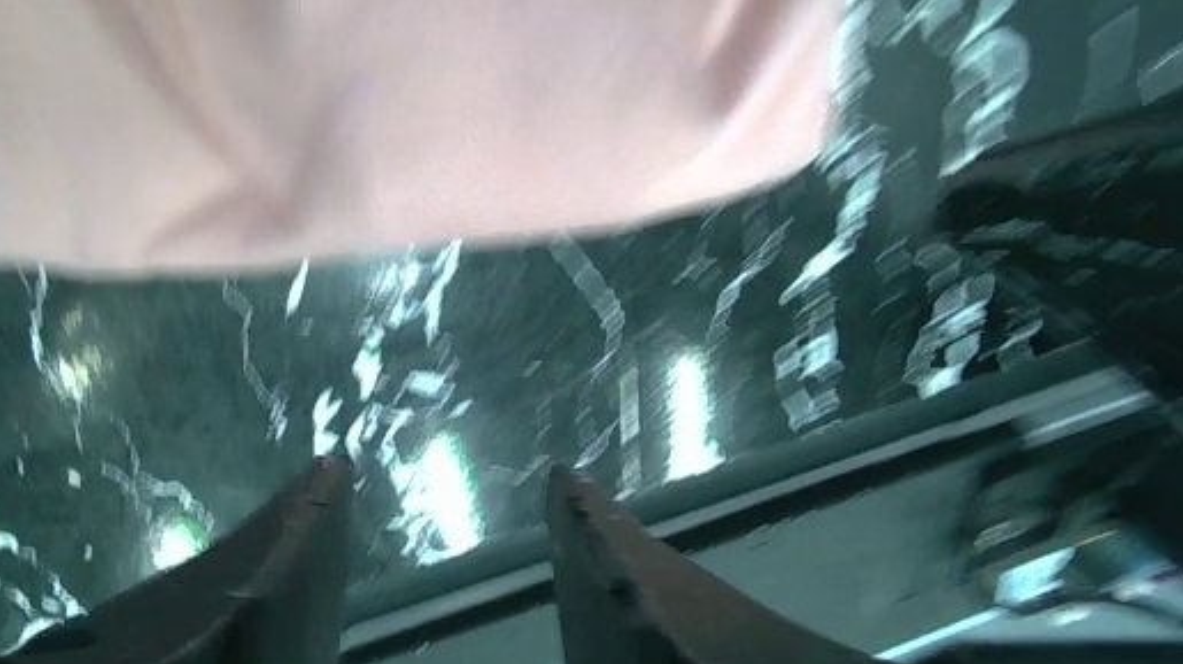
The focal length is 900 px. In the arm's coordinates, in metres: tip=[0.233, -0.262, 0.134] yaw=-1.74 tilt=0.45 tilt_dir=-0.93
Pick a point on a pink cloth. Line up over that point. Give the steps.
Pink cloth: at (221, 40)
Spot straight below the gripper: (336, 261)
Gap right in the picture: about -0.022 m
Gap up in the picture: about 0.055 m
Picture right, in the arm's axes = (cos(yaw), sin(yaw)) = (cos(-1.74), sin(-1.74)) = (-0.168, -0.986)
Picture up, in the arm's axes = (-sin(yaw), cos(yaw)) = (0.986, -0.168)
Move = gap right * picture right + gap up * picture up = -0.022 * (-0.168, -0.986) + 0.055 * (0.986, -0.168) = (0.058, 0.012) m
Target = tip + move = (0.233, -0.262) + (0.058, 0.012) = (0.291, -0.250) m
Length of the move = sqrt(0.058^2 + 0.012^2) = 0.059 m
Already lined up (within 0.02 m)? 0.059 >= 0.02, so no
